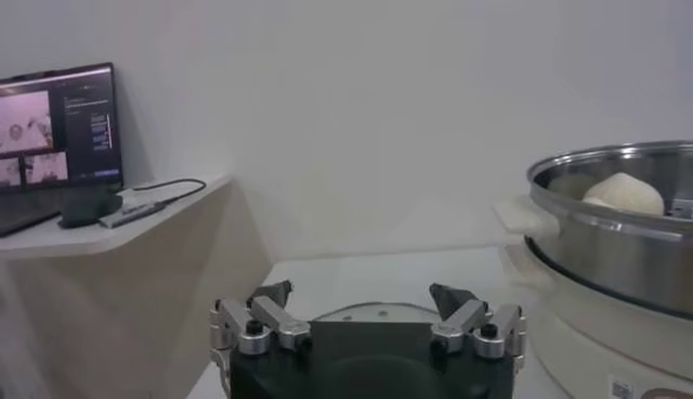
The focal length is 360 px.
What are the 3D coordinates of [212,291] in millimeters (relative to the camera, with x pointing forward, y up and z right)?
(824, -208, -315)

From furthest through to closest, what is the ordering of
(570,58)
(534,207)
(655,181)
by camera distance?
(570,58)
(655,181)
(534,207)

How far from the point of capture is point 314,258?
76.3 cm

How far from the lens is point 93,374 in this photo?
94.3cm

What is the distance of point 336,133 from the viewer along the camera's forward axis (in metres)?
0.693

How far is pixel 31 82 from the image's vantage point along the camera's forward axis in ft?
2.424

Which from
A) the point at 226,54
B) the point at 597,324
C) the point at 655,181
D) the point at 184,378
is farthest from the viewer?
the point at 184,378

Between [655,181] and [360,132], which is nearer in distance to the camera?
[655,181]

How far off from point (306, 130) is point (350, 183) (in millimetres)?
135

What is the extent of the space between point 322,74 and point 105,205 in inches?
16.52

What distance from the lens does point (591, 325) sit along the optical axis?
0.316 meters

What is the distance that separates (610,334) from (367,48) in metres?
0.555

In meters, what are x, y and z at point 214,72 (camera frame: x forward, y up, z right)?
(0.697, 0.253, -0.262)

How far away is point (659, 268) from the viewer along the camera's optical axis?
256 mm

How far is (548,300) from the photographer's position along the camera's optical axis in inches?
14.36

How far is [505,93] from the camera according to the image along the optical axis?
63.4 centimetres

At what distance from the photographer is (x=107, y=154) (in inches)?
28.15

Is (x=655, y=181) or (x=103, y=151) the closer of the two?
(x=655, y=181)

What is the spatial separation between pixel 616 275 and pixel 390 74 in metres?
0.491

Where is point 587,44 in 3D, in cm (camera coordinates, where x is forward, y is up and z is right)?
(59.5, 26.3, 40.4)

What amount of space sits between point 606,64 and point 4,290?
141.0 centimetres

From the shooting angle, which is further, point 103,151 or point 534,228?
point 103,151

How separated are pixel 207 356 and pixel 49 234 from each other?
52.1cm
